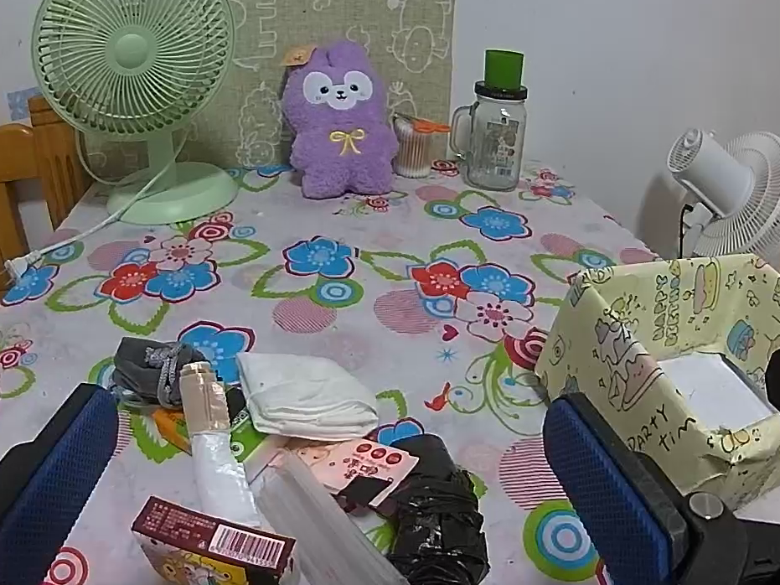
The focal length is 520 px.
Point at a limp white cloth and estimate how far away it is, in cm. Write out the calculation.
Position in the image: (292, 395)
Edge pixels: (244, 391), (376, 404)
Apparent span = √((376 − 244)² + (404 − 391)²) = 133 px
Real span ≈ 7.8 cm
Distance = focal length × real span / apparent span = 520 × 7.8 / 133 = 30.5 cm
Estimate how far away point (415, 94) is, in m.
0.752
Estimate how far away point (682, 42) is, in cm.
74.4
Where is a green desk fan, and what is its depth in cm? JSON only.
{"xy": [135, 32], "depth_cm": 45.0}
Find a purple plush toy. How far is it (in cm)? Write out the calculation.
Position in the image: (334, 100)
Edge pixels: (293, 127), (387, 113)
Apparent span = √((387 − 293)² + (127 − 113)²) = 95 px
Real span ≈ 12.3 cm
Distance = focal length × real span / apparent span = 520 × 12.3 / 95 = 67.3 cm
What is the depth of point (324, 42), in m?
0.702
